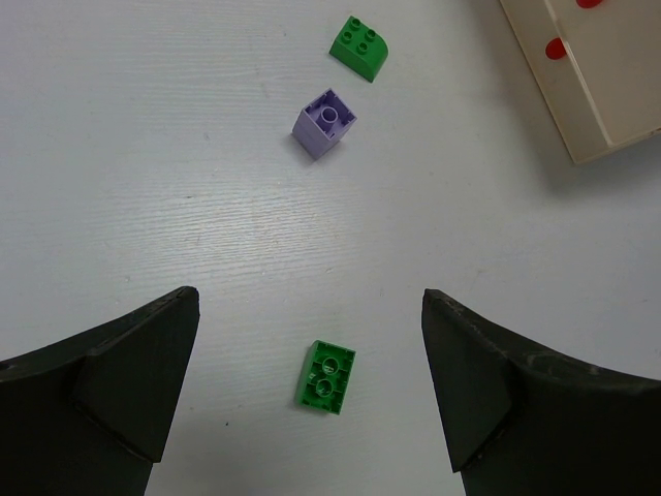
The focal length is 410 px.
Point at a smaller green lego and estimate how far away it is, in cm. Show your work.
Pixel: (358, 47)
Endpoints: (339, 33), (382, 63)
Size in the image = √((382 − 339)² + (63 − 33)²) = 52 px
Physical size ≈ 4.6 cm
Depth = focal length × physical size / size in the image = 410 × 4.6 / 52 = 36.3 cm
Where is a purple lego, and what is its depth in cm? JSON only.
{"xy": [324, 121], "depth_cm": 30.7}
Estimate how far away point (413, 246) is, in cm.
35.6
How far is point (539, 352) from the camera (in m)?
0.087
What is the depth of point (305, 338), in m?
0.317
